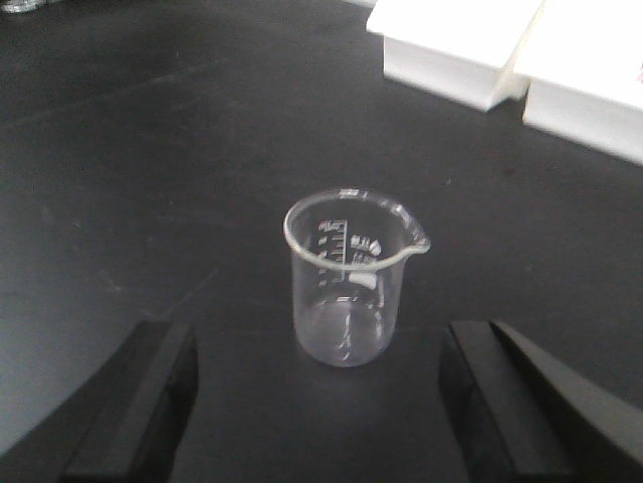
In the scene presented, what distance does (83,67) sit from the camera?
0.570 m

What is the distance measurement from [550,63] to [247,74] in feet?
1.051

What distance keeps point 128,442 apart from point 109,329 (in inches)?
8.68

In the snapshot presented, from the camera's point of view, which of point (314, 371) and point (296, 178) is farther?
point (296, 178)

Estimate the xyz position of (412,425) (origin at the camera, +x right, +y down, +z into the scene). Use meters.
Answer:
(0.043, 0.094, 0.238)

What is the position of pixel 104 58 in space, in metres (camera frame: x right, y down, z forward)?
(-0.258, -0.201, 0.596)

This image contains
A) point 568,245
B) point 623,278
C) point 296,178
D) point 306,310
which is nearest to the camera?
point 306,310

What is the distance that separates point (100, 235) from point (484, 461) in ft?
1.021

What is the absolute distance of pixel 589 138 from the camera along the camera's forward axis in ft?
1.453

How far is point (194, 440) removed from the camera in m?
0.227

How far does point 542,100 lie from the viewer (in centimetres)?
45.2

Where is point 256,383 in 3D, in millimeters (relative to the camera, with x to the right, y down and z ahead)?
(-33, 79, 253)

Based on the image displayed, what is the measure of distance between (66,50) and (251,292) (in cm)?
48.1

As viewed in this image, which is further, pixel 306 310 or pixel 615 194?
pixel 615 194

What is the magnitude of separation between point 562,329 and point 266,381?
17.2cm

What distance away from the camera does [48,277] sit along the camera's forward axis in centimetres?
30.6

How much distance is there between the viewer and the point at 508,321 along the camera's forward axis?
11.58 inches

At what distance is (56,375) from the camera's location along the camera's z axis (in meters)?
0.252

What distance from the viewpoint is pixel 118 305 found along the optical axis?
0.954 feet

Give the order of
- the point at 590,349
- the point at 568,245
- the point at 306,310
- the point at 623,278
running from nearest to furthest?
the point at 306,310, the point at 590,349, the point at 623,278, the point at 568,245

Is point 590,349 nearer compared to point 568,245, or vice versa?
point 590,349

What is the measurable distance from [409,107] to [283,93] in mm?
136

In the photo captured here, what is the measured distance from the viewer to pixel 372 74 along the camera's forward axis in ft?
1.966
